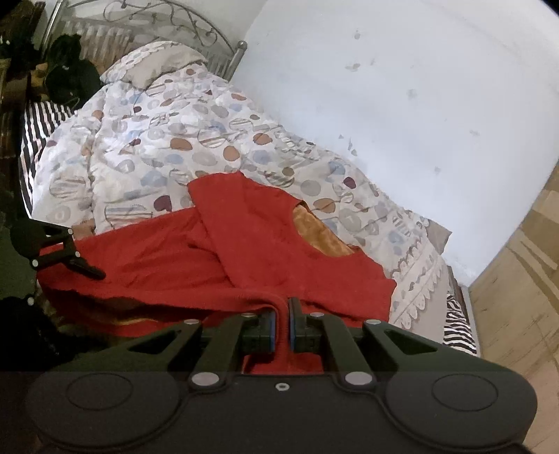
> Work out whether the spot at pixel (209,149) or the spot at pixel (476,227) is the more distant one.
The spot at pixel (476,227).
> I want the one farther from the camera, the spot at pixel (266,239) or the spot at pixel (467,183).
The spot at pixel (467,183).
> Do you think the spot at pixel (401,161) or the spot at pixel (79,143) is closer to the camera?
The spot at pixel (79,143).
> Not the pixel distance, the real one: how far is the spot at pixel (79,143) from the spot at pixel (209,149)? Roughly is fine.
38 centimeters.
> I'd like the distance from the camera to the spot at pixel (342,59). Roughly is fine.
137 centimeters.
